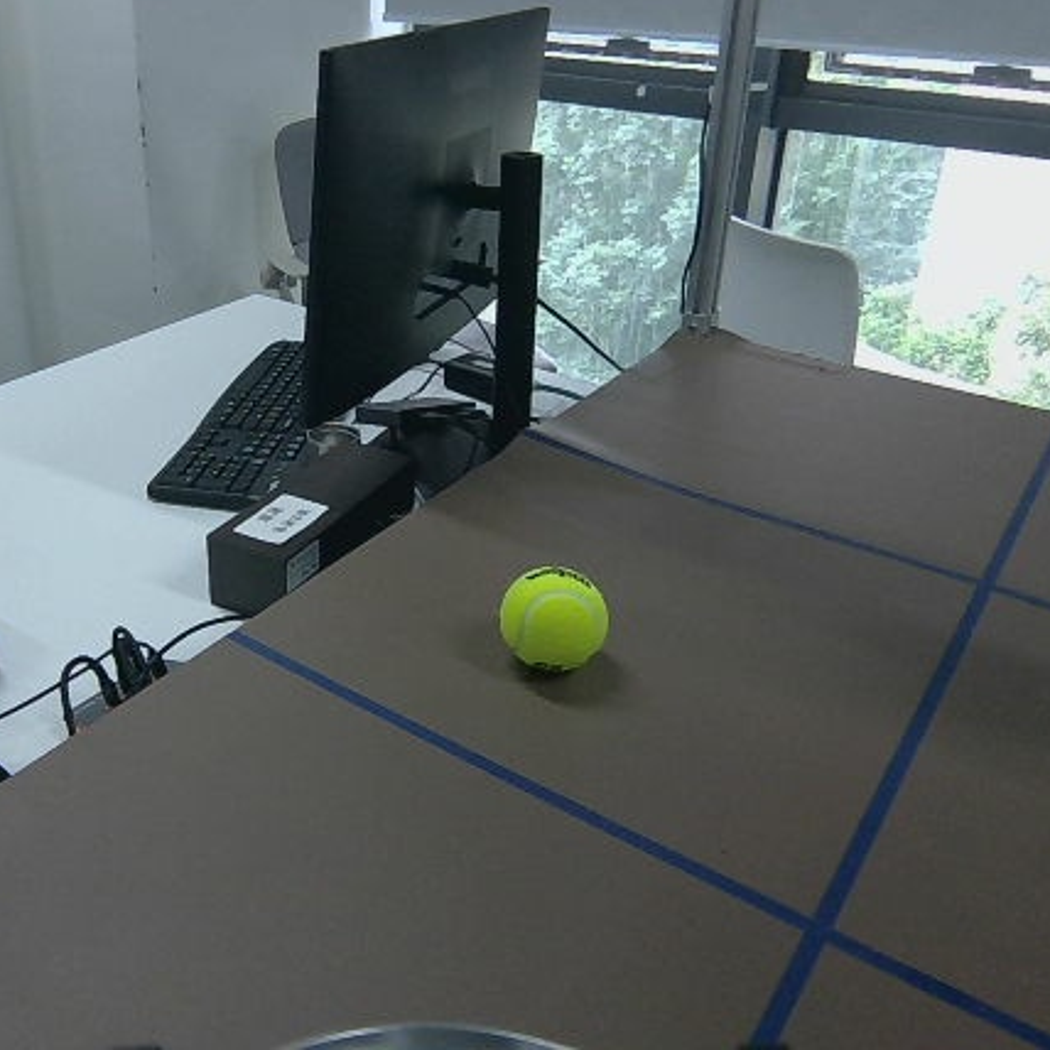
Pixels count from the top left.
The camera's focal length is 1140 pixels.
will need to grip the ball located at (550, 609), how wide is it
Answer:
Approximately 2.6 inches
